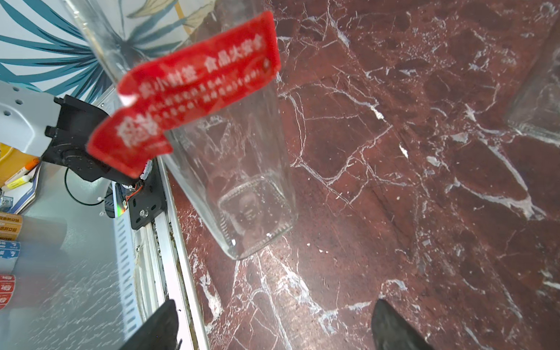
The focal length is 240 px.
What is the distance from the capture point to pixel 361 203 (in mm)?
266

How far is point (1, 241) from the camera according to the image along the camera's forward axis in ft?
1.734

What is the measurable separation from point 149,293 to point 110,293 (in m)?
0.088

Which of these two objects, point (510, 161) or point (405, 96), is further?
point (405, 96)

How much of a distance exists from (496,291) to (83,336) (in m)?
0.527

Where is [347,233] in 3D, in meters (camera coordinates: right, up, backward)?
(0.071, -0.058, -0.263)

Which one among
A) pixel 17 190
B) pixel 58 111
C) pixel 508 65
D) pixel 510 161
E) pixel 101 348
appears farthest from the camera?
pixel 17 190

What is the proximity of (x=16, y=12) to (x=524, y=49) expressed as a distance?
783mm

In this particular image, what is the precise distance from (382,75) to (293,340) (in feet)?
0.975

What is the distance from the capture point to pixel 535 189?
0.210 metres

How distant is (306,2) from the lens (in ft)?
1.315

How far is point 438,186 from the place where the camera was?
240 mm

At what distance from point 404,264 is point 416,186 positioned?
0.236ft

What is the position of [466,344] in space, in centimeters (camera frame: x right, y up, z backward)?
(14.7, -12.4, -19.9)

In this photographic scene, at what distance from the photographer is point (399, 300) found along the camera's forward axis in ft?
0.741

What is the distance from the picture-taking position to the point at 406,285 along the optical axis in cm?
22.7

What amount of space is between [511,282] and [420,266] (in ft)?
0.202

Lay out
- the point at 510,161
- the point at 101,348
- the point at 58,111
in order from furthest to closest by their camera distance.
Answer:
the point at 101,348, the point at 58,111, the point at 510,161

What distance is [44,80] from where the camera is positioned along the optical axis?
0.548 metres

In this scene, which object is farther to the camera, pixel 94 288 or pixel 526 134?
pixel 94 288

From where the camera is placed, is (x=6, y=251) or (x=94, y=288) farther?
(x=6, y=251)

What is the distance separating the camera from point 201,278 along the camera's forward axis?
1.060ft

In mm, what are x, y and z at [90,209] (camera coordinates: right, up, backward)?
(-380, -63, -481)
